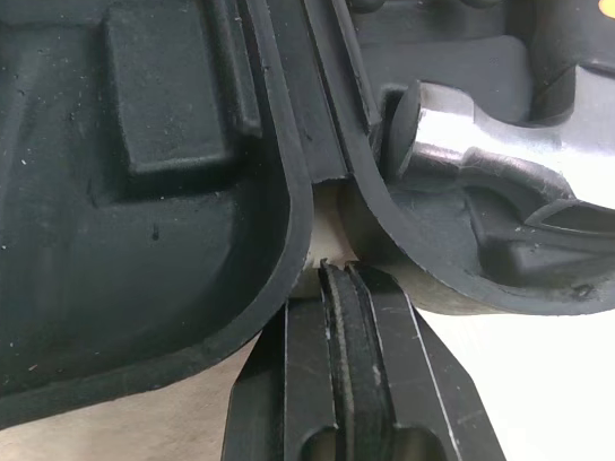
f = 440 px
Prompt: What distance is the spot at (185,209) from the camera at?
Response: 104 millimetres

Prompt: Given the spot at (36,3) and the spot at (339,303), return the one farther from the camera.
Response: the spot at (36,3)

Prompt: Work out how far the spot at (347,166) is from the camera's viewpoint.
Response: 85 millimetres

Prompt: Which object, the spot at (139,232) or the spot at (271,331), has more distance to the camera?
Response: the spot at (139,232)

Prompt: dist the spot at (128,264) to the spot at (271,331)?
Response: 44 millimetres

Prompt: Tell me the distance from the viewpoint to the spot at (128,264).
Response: 99 millimetres

